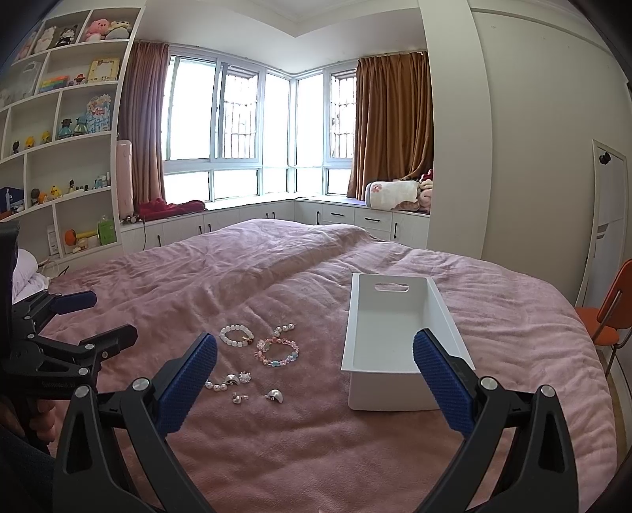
**Could you work out the distance between the point at (264,158) and the point at (159,131)?
A. 1.45 metres B. 0.67 metres C. 0.31 metres D. 3.17 metres**
A

**Judging by depth only, is the point at (131,362) nearer to the viewer than the point at (239,233)?
A. Yes B. No**
A

**Please identify which of the point at (196,161) and the point at (264,158) is nearest the camera.
A. the point at (196,161) B. the point at (264,158)**
A

**Hey, which is nearer the camera, the point at (159,131) or the point at (266,360)?
A. the point at (159,131) B. the point at (266,360)**
B

**How far into the scene is the point at (505,217), counting from the camera?
A. 0.51 metres B. 0.76 metres C. 1.12 metres D. 0.35 metres**
C

**Between the point at (131,362) and the point at (505,217), what's the distance?
A. 4.48 metres B. 7.19 metres C. 1.74 metres D. 2.80 metres**
C

